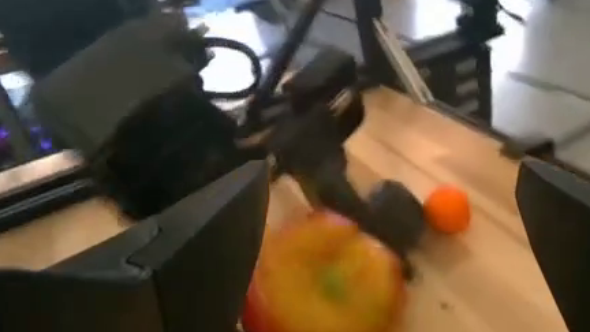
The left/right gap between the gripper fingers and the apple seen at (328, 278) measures 21 mm to the left.
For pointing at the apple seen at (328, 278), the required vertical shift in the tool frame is down.
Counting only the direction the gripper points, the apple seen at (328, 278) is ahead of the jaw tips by 22 mm.
